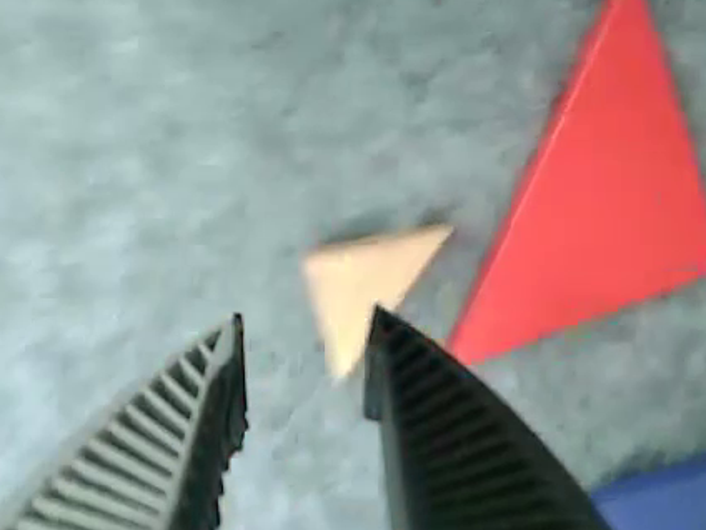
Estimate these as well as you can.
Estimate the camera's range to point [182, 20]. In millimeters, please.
Approximately 162 mm.

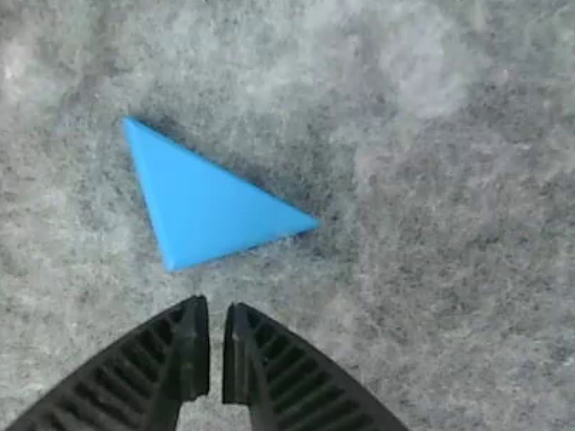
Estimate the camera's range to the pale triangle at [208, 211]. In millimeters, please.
Approximately 136 mm.

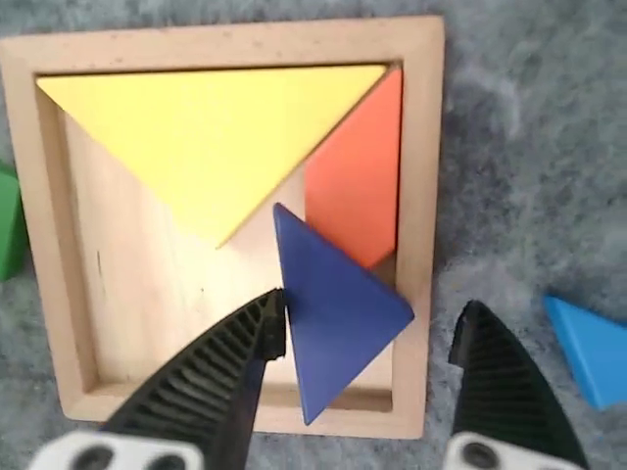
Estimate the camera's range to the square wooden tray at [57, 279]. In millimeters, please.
Approximately 139 mm.

